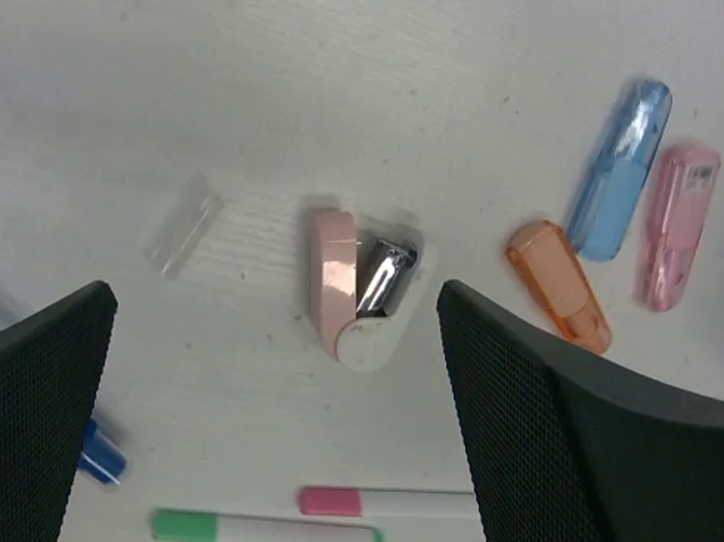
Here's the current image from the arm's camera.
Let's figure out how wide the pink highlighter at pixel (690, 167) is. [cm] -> about 3 centimetres
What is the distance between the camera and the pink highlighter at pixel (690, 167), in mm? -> about 267 millimetres
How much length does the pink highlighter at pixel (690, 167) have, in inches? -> about 3 inches
